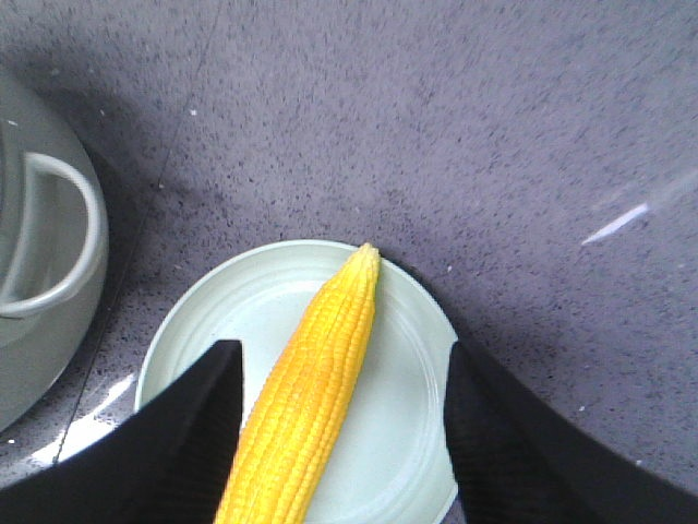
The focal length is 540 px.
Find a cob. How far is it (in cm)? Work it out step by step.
Location: (289, 433)
Edge pixels: (270, 374), (347, 406)
Span in the image = sqrt((347 - 270)**2 + (406 - 374)**2) = 83 px
Physical span ~ 4.8 cm
Distance from the camera = focal length * physical span / span in the image = 540 * 4.8 / 83 = 31.2 cm
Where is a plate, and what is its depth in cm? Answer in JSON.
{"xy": [388, 474], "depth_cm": 32.9}
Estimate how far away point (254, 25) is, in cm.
41.1
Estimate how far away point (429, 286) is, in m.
0.368
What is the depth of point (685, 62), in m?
0.422
